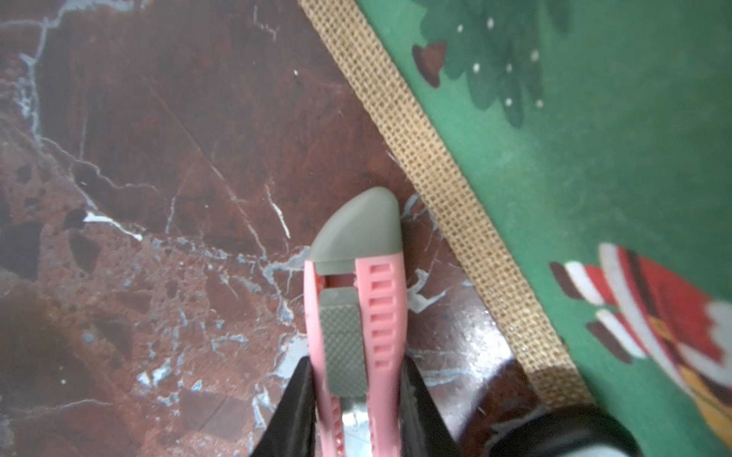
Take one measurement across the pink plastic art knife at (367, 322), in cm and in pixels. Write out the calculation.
Physical span ~ 3.1 cm
Endpoints: (306, 326), (406, 321)
Span in pixels = sqrt((406 - 306)**2 + (326 - 321)**2) = 100 px
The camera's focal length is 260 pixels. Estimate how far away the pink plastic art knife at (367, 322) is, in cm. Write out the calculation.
Distance = focal length * physical span / span in pixels = 260 * 3.1 / 100 = 8.1 cm
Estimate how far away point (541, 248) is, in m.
0.077
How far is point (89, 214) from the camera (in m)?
0.106
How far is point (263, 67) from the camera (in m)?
0.090
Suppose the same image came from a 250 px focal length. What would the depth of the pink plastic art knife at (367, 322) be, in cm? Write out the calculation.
Distance = focal length * physical span / span in pixels = 250 * 3.1 / 100 = 7.8 cm
